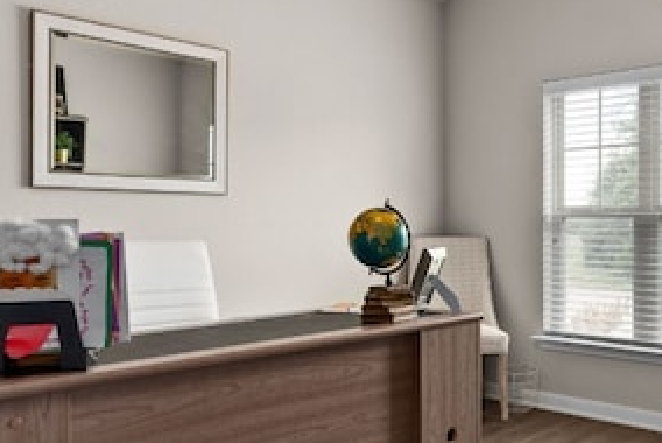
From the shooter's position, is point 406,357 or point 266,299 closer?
point 406,357

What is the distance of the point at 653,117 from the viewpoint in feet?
11.6

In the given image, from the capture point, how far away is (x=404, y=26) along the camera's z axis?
440 centimetres

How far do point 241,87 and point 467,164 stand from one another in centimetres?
153

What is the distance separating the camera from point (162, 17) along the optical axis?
3444 mm

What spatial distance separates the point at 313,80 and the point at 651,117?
181 cm

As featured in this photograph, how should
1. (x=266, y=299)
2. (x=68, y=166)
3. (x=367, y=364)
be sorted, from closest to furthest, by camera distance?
(x=367, y=364), (x=68, y=166), (x=266, y=299)

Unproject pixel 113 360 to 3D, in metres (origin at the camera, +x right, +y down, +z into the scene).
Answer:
(-0.49, 0.33, 1.84)

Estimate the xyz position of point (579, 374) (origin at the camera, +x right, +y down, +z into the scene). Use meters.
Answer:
(1.39, 0.86, 3.87)

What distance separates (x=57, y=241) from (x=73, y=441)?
435 mm

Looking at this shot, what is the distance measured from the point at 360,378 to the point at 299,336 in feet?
0.84

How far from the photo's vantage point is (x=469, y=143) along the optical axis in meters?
4.47

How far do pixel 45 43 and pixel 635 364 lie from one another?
3.09 m

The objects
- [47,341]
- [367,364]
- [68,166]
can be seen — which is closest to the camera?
[47,341]

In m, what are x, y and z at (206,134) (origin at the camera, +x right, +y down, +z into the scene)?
(-0.55, -0.41, 3.57)

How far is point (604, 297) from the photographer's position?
12.4 feet

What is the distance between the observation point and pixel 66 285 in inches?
68.0

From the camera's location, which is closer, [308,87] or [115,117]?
[115,117]

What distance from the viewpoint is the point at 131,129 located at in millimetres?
3392

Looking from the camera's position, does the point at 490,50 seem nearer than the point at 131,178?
No

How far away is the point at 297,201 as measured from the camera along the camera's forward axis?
3.91 metres

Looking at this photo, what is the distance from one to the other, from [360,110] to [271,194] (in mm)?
767

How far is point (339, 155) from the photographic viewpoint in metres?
4.09
